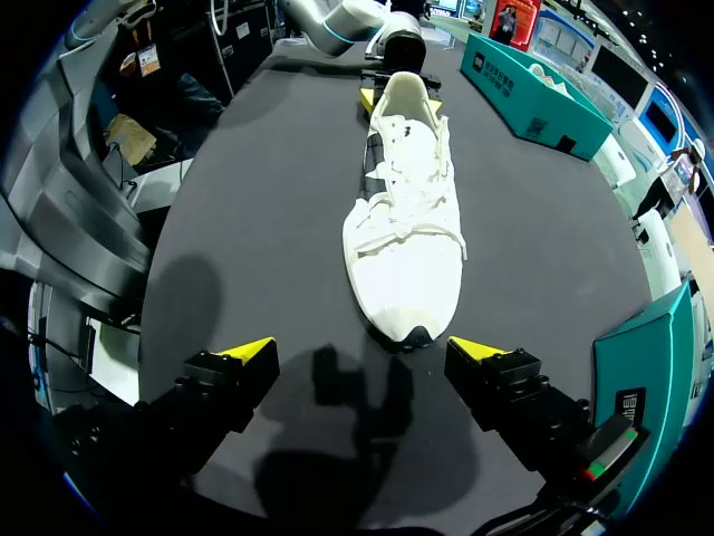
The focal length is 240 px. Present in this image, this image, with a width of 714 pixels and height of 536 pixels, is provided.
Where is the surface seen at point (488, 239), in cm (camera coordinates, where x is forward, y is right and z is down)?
(25.7, 15.2, -2.1)

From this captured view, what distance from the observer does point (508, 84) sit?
0.33 m

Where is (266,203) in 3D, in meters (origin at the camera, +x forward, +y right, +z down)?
(0.275, -0.120, -0.067)

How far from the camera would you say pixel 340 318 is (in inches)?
8.62

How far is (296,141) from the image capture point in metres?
0.33

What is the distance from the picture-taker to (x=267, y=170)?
0.982ft

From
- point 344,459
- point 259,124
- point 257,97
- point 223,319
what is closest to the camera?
point 344,459

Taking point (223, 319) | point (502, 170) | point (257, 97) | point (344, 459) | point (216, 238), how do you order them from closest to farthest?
point (344, 459), point (223, 319), point (216, 238), point (502, 170), point (257, 97)

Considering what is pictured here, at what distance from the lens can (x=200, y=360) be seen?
0.211 ft

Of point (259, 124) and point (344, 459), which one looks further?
point (259, 124)

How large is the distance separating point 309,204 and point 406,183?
0.431 ft

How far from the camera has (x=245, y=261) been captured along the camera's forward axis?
0.24 m

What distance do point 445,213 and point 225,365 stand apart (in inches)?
7.12

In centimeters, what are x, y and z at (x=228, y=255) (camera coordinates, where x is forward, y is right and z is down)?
(24.5, -15.6, -0.2)

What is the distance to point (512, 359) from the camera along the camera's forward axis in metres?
0.07

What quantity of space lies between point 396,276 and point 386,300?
0.063 ft

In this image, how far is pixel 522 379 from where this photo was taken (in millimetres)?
61

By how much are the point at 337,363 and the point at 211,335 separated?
5.46 inches

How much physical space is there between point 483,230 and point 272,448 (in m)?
0.34

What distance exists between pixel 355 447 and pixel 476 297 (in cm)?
19.4

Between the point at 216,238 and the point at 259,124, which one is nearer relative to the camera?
the point at 216,238

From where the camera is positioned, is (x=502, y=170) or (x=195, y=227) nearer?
(x=195, y=227)

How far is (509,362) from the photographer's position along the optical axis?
6.6 cm
